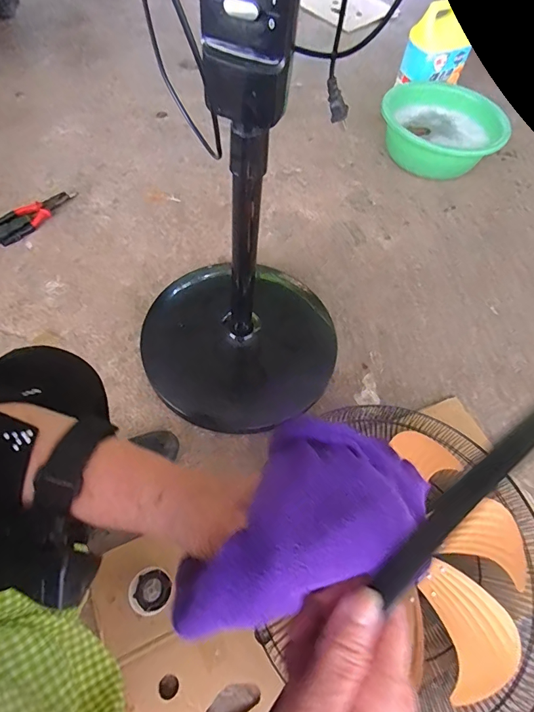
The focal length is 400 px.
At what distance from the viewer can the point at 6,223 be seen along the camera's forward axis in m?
1.03

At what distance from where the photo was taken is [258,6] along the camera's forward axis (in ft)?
1.15

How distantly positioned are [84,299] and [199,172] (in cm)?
55.3

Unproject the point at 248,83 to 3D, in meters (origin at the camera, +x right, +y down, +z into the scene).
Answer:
(-0.019, -0.276, 0.405)

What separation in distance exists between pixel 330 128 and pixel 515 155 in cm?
65.0

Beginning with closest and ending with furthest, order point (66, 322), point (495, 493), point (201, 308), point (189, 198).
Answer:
point (495, 493) → point (66, 322) → point (201, 308) → point (189, 198)

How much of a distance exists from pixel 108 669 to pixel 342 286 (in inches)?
34.35

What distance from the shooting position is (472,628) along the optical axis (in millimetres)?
611

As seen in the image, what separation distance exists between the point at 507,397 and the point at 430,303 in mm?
281

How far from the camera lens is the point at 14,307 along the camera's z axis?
0.93 metres

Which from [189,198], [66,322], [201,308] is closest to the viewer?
[66,322]

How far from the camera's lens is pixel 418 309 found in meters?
0.99

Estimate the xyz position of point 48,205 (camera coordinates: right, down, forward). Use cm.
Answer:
(-59.2, -40.7, 108.1)

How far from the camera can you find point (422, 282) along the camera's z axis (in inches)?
40.80

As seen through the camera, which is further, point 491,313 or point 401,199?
point 401,199

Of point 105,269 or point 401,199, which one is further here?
point 401,199

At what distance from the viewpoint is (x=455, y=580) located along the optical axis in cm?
64.3

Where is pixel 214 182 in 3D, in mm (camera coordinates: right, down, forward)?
(-157, -522, 1201)

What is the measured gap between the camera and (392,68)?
158.7 cm

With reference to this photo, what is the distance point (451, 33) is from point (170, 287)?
4.026 feet

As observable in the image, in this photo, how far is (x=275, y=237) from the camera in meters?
1.07

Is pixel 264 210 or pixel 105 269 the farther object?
pixel 264 210

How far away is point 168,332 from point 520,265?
976 millimetres
